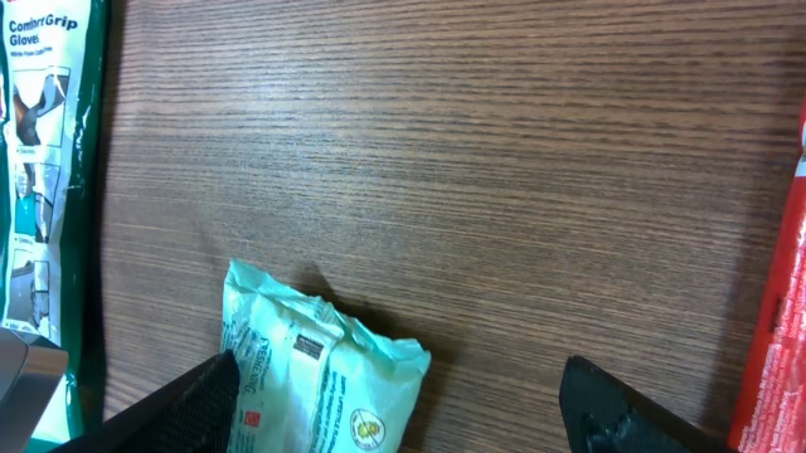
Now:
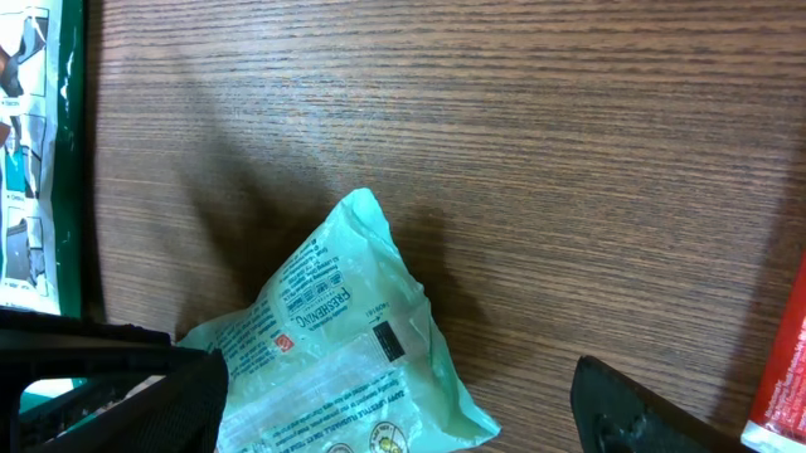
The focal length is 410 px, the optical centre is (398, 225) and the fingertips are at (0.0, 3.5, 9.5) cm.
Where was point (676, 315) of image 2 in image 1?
[652, 362]
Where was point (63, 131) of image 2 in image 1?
[76, 179]
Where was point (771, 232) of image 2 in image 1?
[731, 287]
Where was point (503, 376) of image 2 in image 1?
[493, 420]
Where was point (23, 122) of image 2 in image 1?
[37, 170]
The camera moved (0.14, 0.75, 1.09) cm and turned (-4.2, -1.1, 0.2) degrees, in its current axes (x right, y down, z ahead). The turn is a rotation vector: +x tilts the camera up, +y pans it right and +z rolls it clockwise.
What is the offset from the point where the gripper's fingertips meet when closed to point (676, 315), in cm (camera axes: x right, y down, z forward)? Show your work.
In image 1: (652, 362)
Lens distortion: small
Without the rotation = (652, 362) rotated by (4.2, 1.1, -0.2) degrees = (658, 330)
Disparity in x = 658 - 676 = -18 px
Pixels from centre = 658 - 398 = 260 px
Depth = (focal length · move right - pixels from centre · move ahead) / disparity = (410 · 0.14 - 260 · 1.09) / (-18) = (57.4 - 283.4) / (-18) = -226 / (-18) = 12.6 cm
Right of the camera ≈ 8.7 cm
Down from the camera ≈ 2.8 cm
Offset = (right, down, depth) - fingertips = (8.7, 2.8, 12.6) - (0.0, 3.5, 9.5) = (8.7, -0.7, 3.1) cm
Between the fingers? no
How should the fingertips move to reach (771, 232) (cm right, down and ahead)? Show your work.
In image 1: (731, 287)
Lens distortion: small
Without the rotation = (731, 287) rotated by (4.2, 1.1, -0.2) degrees = (742, 256)
Disparity in x = 742 - 771 = -29 px
Pixels from centre = 742 - 398 = 344 px
Depth = (focal length · move right - pixels from centre · move ahead) / disparity = (410 · 0.14 - 344 · 1.09) / (-29) = (57.4 - 374.96) / (-29) = -317.56 / (-29) = 11.0 cm
Right of the camera = (x - centre x) · depth / focal length = (771 - 398) · 11.0 / 410 = 10.0 cm
Down from the camera = (y - centre y) · depth / focal length = (232 - 225) · 11.0 / 410 = 0.2 cm
Offset = (right, down, depth) - fingertips = (10.0, 0.2, 11.0) - (0.0, 3.5, 9.5) = (10.0, -3.3, 1.5) cm
Between the fingers? no
